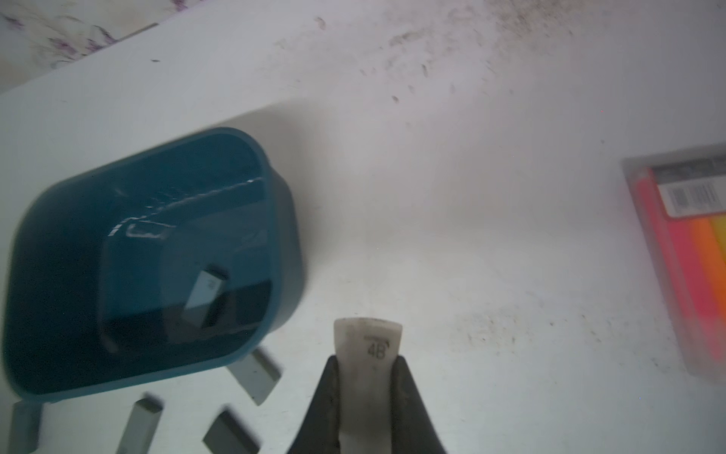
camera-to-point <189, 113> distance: 300 mm
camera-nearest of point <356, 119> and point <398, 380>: point <398, 380>
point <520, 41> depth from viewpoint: 239 mm
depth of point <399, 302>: 215 mm
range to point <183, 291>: 252 mm
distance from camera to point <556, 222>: 204 mm
